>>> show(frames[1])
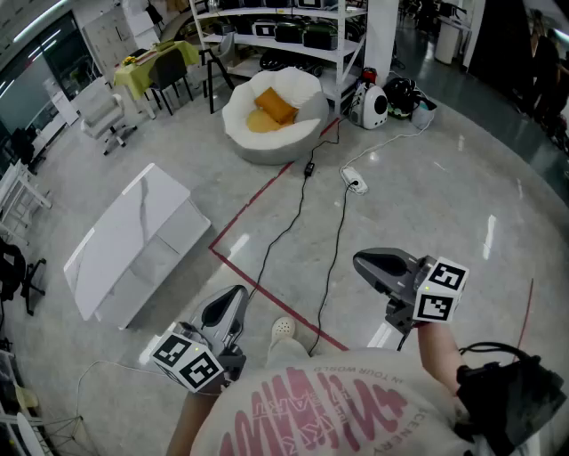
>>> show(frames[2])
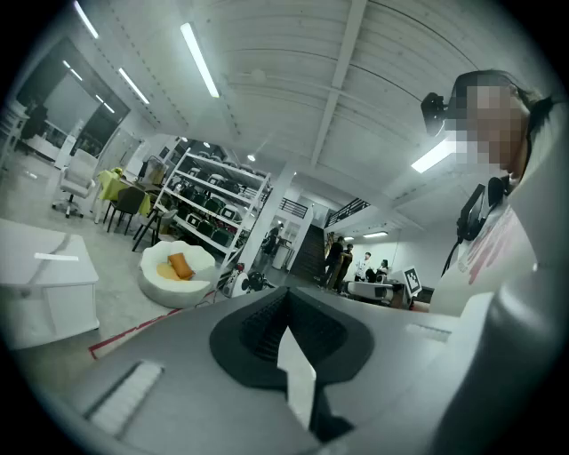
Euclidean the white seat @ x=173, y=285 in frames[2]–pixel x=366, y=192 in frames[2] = 11 ft
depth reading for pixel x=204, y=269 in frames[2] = 5 ft
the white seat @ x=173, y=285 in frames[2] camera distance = 3 ft
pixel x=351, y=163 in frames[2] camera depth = 7 ft
